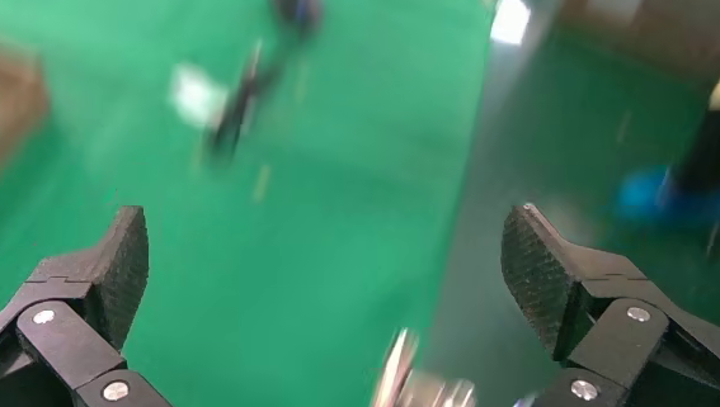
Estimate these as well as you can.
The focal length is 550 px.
Prompt: From where the camera stands, is the point at [282, 42] or the point at [533, 351] closer? Tell me briefly.
Response: The point at [533, 351] is the nearer one.

Prompt: Tell me the distance from the camera to the point at [346, 278]. Tell me briefly.
Response: The camera is 459 millimetres from the point at [346, 278].

Prompt: Is the point at [188, 327] less than 890 millimetres out from the lens? True or false?
Response: true

Prompt: Which is nearer to us in this shot, the point at [241, 327] or the point at [330, 175]? Tell me briefly.
Response: It looks like the point at [241, 327] is nearer.

Prompt: Camera-to-point at [43, 22] range? Tell me briefly.
Response: About 565 millimetres from the camera.

